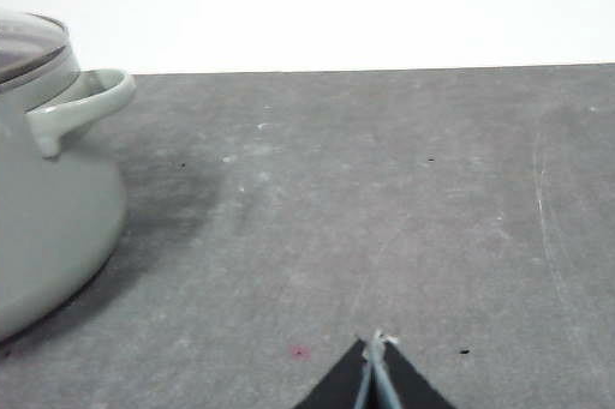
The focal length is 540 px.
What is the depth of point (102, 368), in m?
0.286
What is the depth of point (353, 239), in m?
0.384
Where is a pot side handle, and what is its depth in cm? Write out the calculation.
Position in the image: (106, 89)
Edge pixels: (36, 138), (126, 72)
Size in the image = √((126 − 36)² + (138 − 72)²) = 112 px
True size ≈ 6.1 cm
Depth = focal length × true size ÷ size in the image = 540 × 6.1 ÷ 112 = 29.4 cm
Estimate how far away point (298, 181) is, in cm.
45.9
